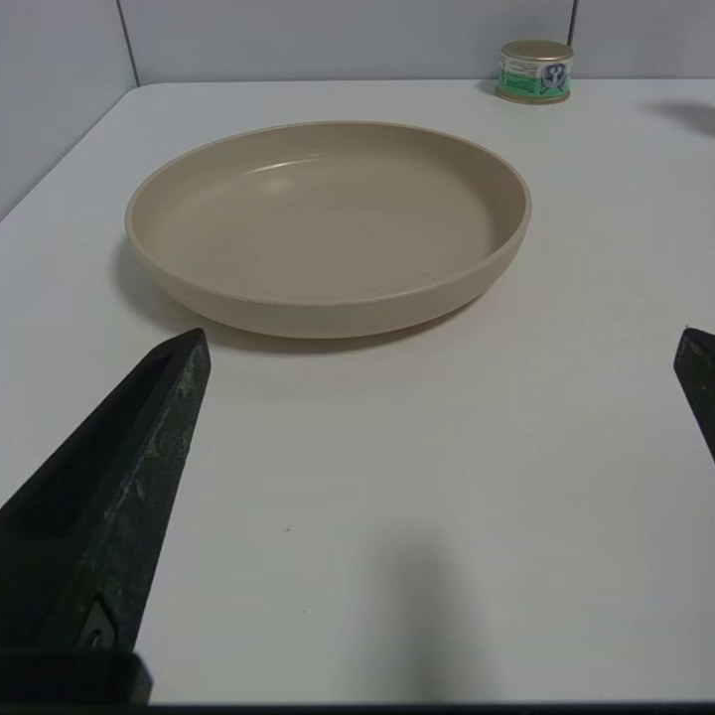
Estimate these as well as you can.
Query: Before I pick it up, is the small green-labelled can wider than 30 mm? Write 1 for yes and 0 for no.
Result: 1
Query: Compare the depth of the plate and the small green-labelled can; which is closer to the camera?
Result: The plate
